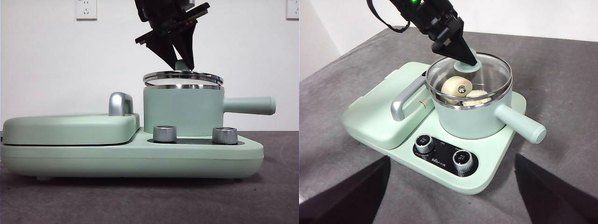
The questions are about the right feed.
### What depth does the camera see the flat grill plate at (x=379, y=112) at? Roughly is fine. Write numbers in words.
Forty-five centimetres

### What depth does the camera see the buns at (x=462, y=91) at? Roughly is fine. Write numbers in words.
Forty-one centimetres

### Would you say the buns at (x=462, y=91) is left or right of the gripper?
Right

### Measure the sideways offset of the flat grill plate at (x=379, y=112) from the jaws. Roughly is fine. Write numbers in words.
Left by sixteen centimetres

